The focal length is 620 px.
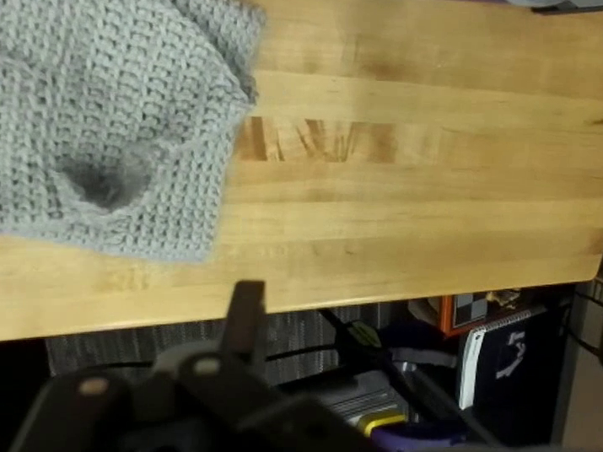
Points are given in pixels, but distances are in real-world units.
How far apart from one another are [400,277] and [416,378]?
0.557ft

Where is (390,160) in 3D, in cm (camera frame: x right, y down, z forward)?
(5.9, -4.3, 40.9)

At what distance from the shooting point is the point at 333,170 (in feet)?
1.29

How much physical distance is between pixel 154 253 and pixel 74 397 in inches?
9.55

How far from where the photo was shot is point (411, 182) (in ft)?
1.38

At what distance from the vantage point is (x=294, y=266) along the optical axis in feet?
1.32

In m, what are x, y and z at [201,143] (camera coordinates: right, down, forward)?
(-0.052, -0.043, 0.327)

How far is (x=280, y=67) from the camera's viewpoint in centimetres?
35.5

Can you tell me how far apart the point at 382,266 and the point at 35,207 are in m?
0.23

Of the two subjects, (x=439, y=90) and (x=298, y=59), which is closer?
(x=298, y=59)

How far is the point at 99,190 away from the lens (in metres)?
0.31

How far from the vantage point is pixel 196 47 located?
30.7 centimetres

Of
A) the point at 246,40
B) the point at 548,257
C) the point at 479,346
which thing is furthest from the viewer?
the point at 479,346

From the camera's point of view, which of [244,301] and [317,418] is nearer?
[317,418]

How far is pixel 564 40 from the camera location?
441mm

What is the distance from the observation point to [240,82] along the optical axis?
12.87 inches

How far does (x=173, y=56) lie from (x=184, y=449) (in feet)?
0.77

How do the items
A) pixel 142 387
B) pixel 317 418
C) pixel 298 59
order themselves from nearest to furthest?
pixel 317 418 → pixel 142 387 → pixel 298 59

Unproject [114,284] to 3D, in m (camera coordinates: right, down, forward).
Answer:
(-0.106, 0.033, 0.354)

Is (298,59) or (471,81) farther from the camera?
(471,81)

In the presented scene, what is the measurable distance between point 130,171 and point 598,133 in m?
0.37

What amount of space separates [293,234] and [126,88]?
0.459ft

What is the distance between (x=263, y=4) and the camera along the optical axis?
0.34 m
